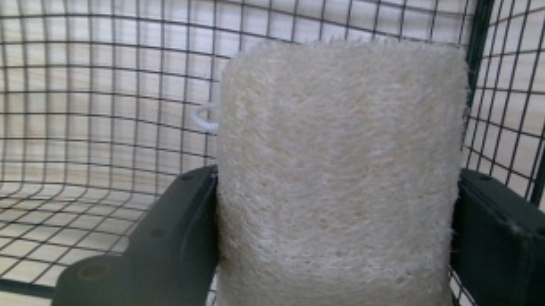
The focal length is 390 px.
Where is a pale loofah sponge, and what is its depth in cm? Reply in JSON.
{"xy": [340, 135], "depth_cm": 6.9}
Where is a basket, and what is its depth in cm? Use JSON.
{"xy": [77, 47], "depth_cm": 19.9}
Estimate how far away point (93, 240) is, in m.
0.22
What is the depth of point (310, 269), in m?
0.07
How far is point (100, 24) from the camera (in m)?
0.20
